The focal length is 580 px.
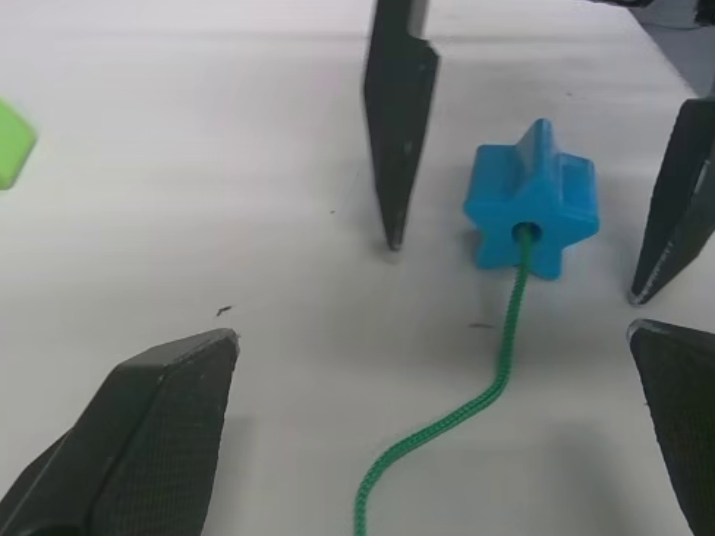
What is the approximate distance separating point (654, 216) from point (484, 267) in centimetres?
4.3

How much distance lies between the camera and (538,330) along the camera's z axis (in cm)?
13.8

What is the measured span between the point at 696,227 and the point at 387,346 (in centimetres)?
7.5

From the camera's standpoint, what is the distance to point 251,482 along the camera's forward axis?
0.367 feet

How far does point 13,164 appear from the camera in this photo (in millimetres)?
185

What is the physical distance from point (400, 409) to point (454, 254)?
0.052 meters

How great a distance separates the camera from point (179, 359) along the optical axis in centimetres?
7.9

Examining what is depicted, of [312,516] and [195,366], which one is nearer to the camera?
[195,366]

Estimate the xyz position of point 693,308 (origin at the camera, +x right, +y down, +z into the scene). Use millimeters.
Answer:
(85, 10, 143)

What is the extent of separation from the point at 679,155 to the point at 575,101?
88 millimetres

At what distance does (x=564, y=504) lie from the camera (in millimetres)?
107

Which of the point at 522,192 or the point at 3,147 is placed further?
the point at 3,147

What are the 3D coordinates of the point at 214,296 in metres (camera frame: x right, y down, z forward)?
(-0.036, 0.007, 0.148)

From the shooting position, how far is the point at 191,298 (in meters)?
0.148

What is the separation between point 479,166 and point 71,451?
11.8 centimetres

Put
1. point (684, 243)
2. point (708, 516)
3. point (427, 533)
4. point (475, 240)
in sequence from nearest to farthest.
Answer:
point (708, 516)
point (427, 533)
point (684, 243)
point (475, 240)

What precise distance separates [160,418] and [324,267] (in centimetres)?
8.8

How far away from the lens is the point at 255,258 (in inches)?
6.20

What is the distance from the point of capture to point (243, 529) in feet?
0.346

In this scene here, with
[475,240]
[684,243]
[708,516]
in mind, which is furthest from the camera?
[475,240]

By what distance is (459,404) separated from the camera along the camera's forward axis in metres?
0.124

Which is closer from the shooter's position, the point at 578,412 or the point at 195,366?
the point at 195,366

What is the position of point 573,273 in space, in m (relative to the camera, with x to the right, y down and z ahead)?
(0.057, 0.001, 0.152)
